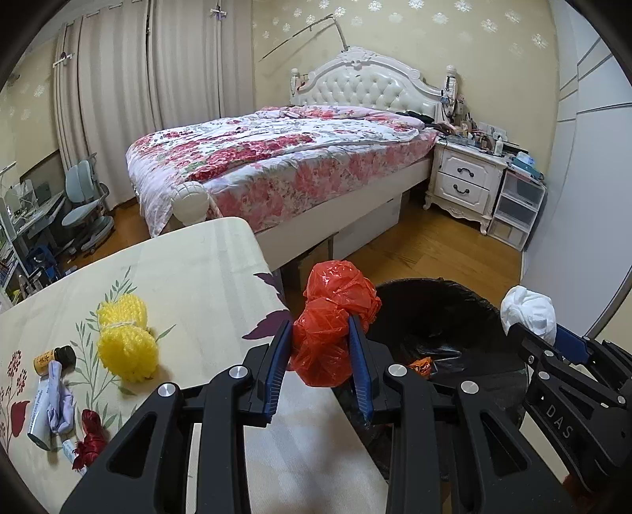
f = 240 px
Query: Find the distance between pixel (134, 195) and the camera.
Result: The depth is 208.1 cm.
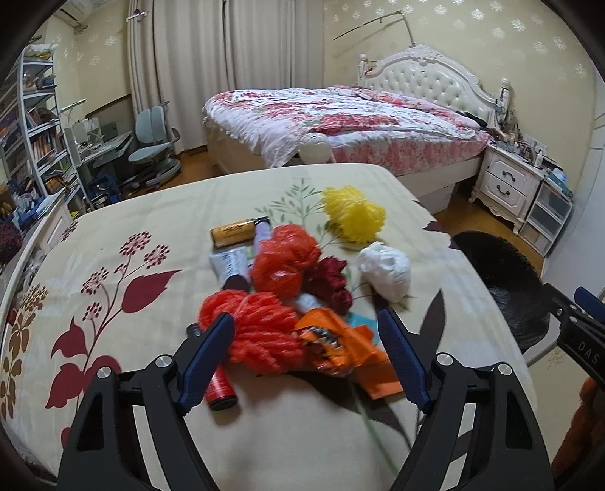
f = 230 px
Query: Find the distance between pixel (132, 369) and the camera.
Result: The depth is 14.7 cm.
